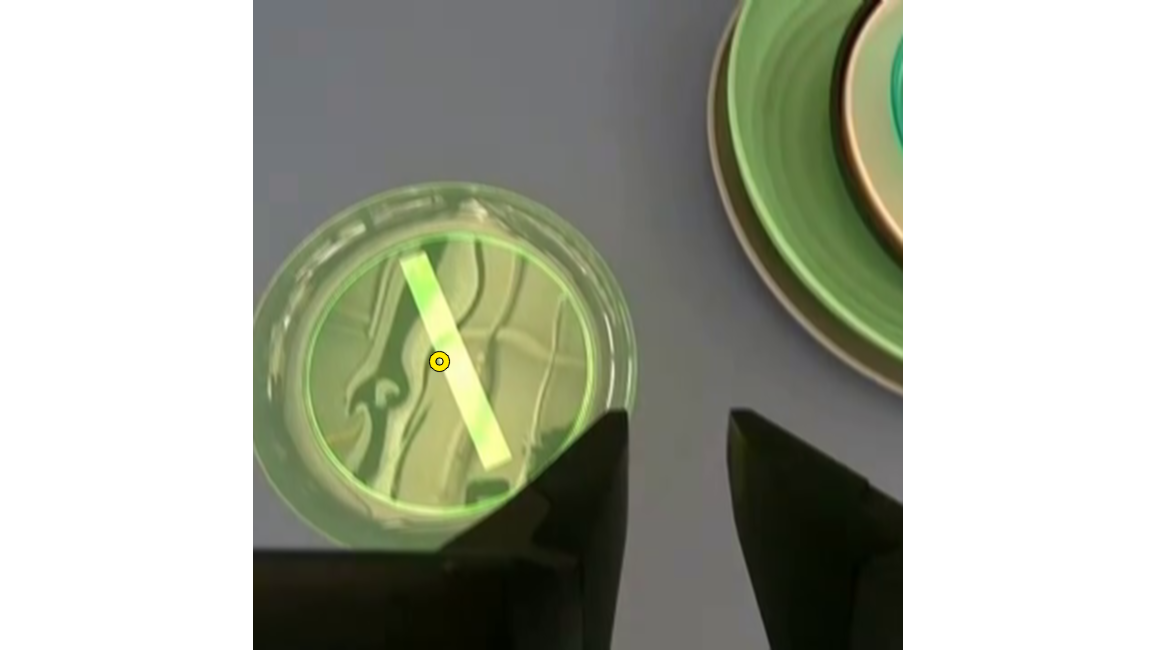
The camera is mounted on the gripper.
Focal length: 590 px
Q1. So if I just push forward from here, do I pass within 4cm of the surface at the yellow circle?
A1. No

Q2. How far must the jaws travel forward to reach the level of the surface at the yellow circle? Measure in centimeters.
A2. Close to 13.0cm.

